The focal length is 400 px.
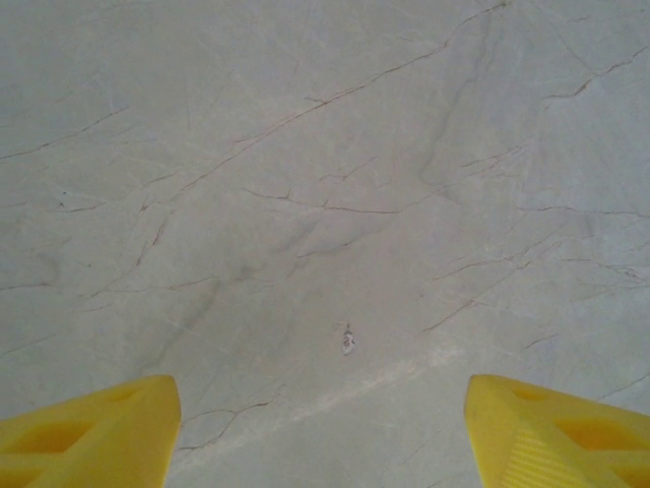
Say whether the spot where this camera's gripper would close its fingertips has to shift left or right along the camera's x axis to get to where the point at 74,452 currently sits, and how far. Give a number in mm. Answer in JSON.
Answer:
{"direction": "left", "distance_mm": 38}

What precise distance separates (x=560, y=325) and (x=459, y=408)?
6.1 centimetres

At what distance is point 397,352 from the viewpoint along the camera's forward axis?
159 mm

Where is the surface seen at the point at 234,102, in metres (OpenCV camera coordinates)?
(-0.031, -0.052, 0.144)

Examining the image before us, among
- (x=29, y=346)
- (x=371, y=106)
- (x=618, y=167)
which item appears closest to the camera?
(x=29, y=346)

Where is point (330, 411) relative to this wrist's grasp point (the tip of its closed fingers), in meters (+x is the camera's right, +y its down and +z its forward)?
(0.004, 0.028, 0.059)

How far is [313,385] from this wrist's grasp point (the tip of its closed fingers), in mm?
61

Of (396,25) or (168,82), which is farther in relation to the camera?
(396,25)

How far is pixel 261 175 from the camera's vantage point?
146mm

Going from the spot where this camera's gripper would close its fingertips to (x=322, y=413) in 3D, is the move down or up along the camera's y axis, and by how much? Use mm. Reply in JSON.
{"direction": "down", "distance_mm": 29}

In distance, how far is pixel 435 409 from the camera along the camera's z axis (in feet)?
0.537

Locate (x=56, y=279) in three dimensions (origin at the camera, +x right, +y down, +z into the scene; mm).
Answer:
(-86, 11, 129)

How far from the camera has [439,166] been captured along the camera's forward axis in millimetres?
165

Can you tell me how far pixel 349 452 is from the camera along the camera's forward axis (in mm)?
154

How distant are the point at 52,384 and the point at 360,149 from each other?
0.135 m

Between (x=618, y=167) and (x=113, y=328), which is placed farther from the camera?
(x=618, y=167)

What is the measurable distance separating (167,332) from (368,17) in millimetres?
142

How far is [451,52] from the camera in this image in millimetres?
166

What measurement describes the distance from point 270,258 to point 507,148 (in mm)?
114

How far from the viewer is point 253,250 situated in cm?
14.5

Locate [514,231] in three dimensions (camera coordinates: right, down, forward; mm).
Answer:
(86, -6, 174)

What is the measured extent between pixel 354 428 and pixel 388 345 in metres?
0.035

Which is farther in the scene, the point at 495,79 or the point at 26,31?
the point at 495,79

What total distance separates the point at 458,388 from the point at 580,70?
0.512 ft

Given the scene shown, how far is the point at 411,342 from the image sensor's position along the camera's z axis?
16.1cm

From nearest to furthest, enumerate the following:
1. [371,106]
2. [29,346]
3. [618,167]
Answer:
1. [29,346]
2. [371,106]
3. [618,167]

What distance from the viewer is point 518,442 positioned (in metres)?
0.070
